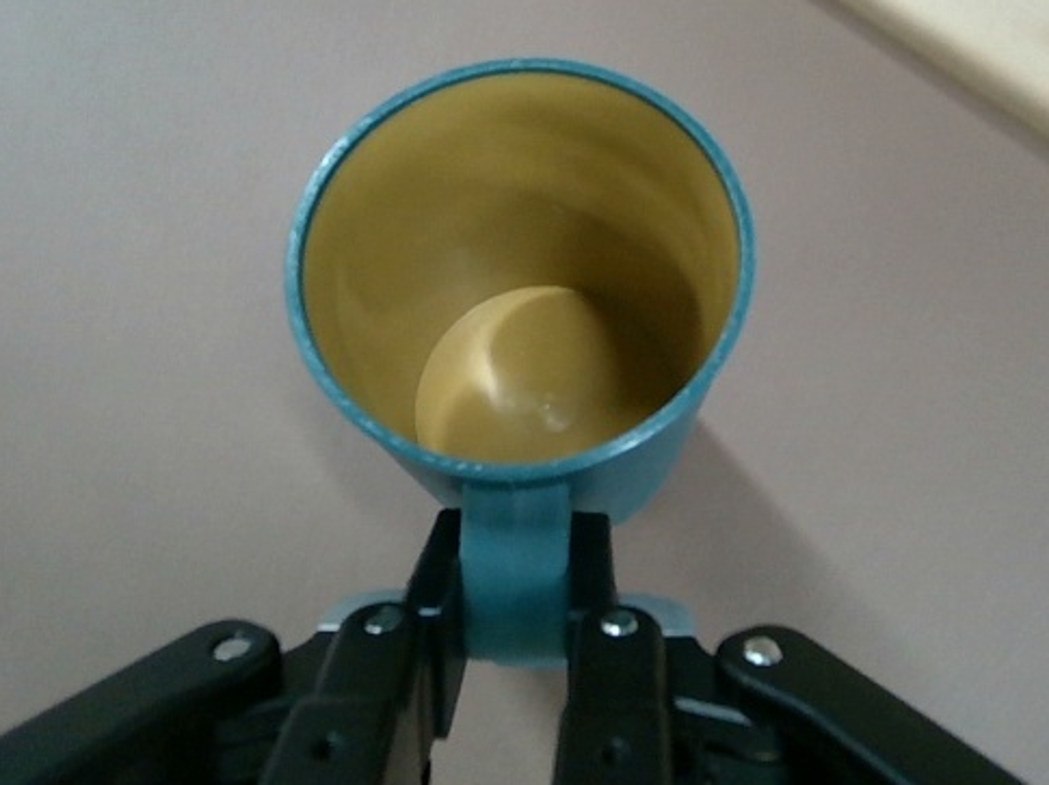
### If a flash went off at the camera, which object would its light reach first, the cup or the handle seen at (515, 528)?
The handle.

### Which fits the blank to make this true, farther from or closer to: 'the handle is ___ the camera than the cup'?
Closer to.

